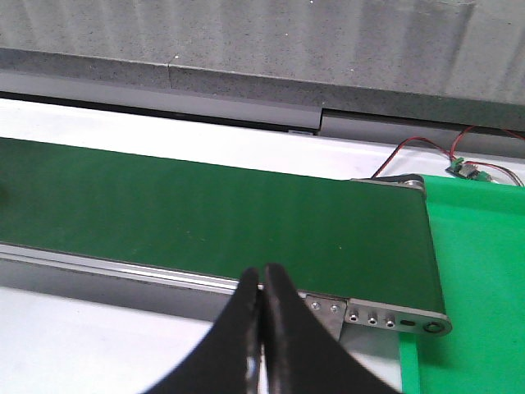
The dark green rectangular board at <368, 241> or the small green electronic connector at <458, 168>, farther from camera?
the small green electronic connector
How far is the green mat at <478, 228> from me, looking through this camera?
47.5 cm
